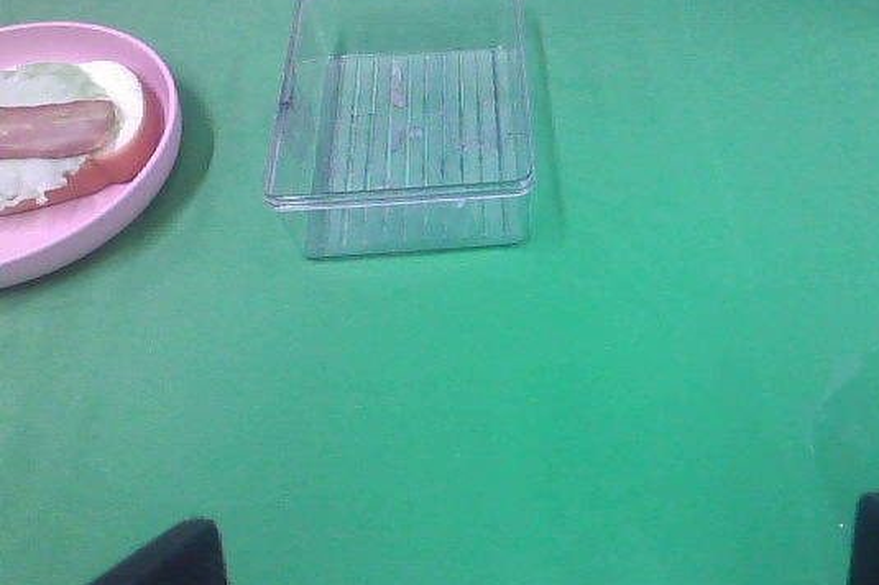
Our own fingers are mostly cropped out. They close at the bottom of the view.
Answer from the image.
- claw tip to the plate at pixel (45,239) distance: 41.6 cm
